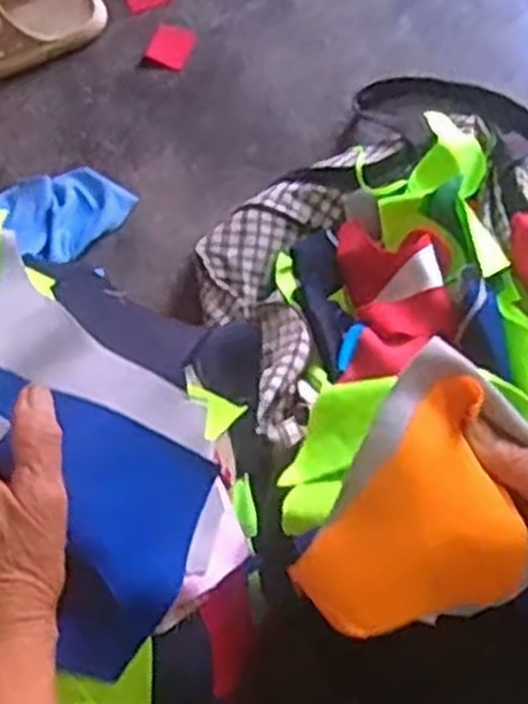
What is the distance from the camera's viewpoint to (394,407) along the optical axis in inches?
15.96

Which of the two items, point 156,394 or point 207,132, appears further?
point 207,132

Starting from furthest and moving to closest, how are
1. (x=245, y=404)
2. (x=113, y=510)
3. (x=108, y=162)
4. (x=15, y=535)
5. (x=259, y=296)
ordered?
1. (x=108, y=162)
2. (x=259, y=296)
3. (x=245, y=404)
4. (x=113, y=510)
5. (x=15, y=535)

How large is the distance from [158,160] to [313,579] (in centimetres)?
73.3

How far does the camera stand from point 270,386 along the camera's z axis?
797mm

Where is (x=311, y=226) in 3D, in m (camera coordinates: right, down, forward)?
(0.052, -0.136, 0.966)

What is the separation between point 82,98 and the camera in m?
1.086

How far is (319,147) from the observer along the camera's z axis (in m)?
1.065

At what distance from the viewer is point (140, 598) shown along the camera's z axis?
0.438m

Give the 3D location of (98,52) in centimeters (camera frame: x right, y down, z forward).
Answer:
(-20.7, -37.4, 111.4)

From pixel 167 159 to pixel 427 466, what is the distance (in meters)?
0.725

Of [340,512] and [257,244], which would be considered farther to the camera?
[257,244]

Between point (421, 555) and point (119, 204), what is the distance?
2.355ft

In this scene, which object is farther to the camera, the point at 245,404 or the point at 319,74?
the point at 319,74

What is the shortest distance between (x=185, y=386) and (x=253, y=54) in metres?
0.739

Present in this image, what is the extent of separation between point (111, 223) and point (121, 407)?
59.4cm

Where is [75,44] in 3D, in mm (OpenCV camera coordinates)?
(-234, -381, 1106)

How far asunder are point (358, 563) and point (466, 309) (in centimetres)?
49.8

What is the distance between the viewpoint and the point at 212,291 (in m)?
0.919

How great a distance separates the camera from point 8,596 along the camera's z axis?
379 millimetres

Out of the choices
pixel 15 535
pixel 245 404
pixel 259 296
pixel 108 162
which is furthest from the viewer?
pixel 108 162

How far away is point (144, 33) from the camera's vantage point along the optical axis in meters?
1.116

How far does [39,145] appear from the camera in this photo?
41.85 inches
